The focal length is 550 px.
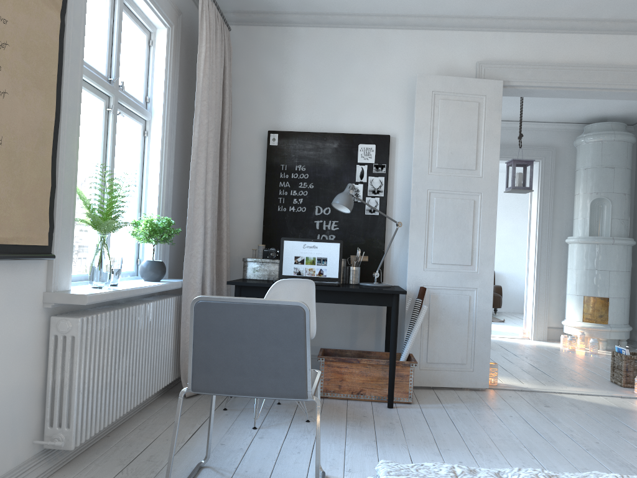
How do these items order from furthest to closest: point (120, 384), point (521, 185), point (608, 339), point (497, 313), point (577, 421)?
point (497, 313)
point (608, 339)
point (521, 185)
point (577, 421)
point (120, 384)

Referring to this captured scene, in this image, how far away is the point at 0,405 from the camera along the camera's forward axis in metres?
2.00

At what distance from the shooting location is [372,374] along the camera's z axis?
3.68m

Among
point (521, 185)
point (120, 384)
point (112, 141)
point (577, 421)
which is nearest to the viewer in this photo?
point (120, 384)

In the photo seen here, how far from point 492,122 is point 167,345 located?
2834 millimetres

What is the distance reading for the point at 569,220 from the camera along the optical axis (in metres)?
7.16

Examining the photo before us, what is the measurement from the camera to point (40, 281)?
87.6 inches

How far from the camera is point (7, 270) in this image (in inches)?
79.1

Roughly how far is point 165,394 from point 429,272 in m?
2.05

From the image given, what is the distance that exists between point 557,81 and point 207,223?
9.26ft

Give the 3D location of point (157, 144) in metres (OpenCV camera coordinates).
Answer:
(-1.02, -0.67, 3.50)

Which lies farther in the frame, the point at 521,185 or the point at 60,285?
the point at 521,185

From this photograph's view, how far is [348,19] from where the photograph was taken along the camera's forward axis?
4250 millimetres

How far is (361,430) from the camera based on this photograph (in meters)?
3.06

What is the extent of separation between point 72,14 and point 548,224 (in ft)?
20.6

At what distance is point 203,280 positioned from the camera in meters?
3.65

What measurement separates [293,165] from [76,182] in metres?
2.08

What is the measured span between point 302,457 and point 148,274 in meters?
1.38

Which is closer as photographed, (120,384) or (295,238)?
(120,384)

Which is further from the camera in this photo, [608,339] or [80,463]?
[608,339]

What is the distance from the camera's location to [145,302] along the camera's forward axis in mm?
3006

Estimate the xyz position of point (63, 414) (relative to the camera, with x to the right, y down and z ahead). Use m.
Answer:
(-1.05, 0.68, 2.26)

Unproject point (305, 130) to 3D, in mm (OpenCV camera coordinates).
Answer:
(-100, -933, 4338)
